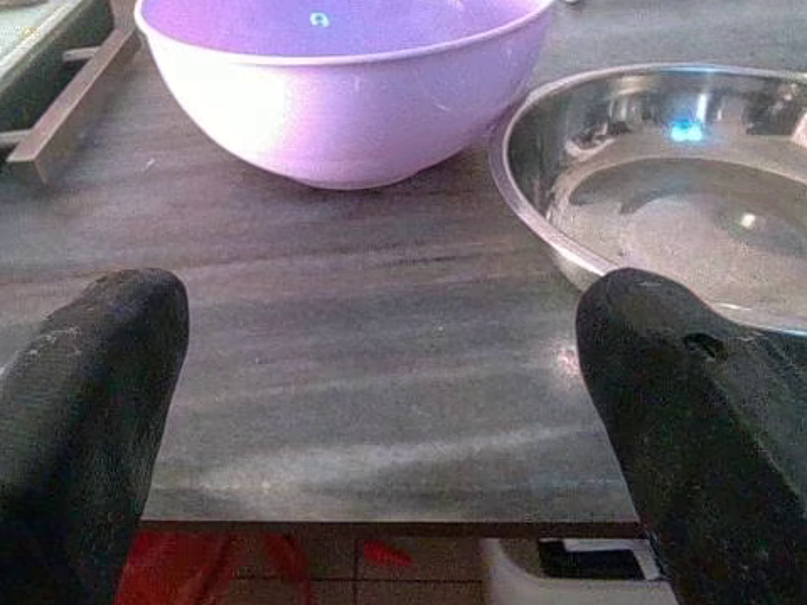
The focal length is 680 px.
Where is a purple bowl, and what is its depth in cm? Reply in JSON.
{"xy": [406, 76], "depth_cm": 17.7}
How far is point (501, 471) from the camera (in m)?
0.148
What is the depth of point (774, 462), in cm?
6.0
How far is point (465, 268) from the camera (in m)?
0.200
